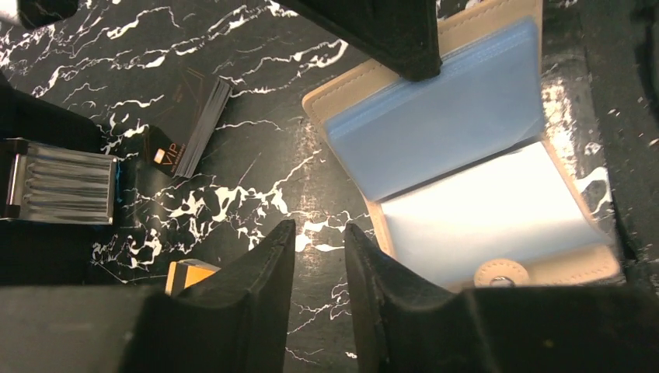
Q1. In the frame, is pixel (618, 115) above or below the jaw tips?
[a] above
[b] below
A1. [a]

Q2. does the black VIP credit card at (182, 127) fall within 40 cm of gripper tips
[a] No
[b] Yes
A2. [b]

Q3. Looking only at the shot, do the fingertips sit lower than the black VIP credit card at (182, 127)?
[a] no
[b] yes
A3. [b]

